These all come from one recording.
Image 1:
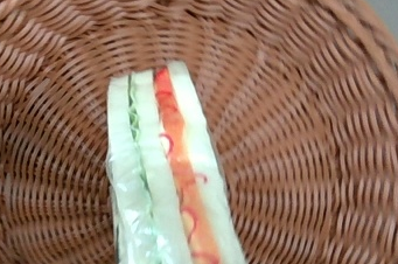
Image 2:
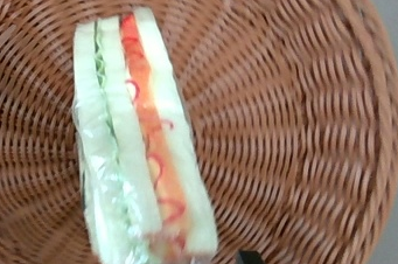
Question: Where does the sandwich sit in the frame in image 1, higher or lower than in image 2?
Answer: lower

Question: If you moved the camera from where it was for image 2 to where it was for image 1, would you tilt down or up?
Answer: up

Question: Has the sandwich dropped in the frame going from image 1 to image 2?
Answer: no

